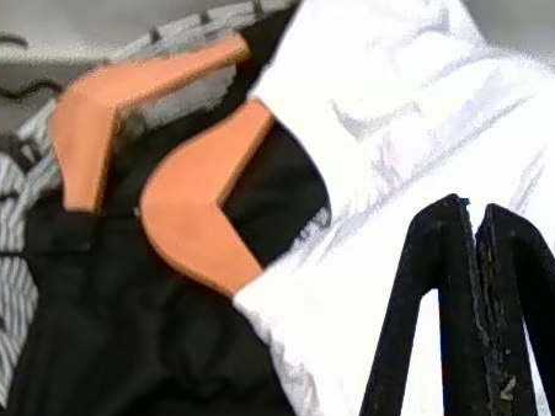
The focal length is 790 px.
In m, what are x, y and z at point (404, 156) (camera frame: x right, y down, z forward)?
(0.077, -0.030, 0.476)

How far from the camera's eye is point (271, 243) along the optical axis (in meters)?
0.481

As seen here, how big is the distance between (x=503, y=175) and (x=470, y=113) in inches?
2.26

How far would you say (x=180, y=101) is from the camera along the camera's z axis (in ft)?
1.862

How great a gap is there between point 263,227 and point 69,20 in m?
0.554

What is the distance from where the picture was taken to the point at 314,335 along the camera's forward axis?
41.0cm

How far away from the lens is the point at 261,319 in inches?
16.83

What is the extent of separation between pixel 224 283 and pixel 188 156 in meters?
0.087

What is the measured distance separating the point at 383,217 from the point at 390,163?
5.6cm

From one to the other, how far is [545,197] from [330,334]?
0.433 feet

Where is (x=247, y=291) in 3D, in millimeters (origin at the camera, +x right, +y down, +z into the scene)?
(-14, 45, 436)

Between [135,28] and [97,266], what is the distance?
1.727 feet

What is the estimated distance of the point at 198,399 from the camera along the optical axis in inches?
17.58

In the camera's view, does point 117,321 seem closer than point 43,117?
Yes

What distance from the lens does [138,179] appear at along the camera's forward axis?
0.529m

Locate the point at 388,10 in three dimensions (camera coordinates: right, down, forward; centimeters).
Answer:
(7.7, -13.4, 54.7)

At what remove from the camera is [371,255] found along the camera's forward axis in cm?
42.5

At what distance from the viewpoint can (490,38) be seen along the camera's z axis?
2.937 feet

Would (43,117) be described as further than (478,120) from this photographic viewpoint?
Yes

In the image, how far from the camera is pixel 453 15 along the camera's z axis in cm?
56.9
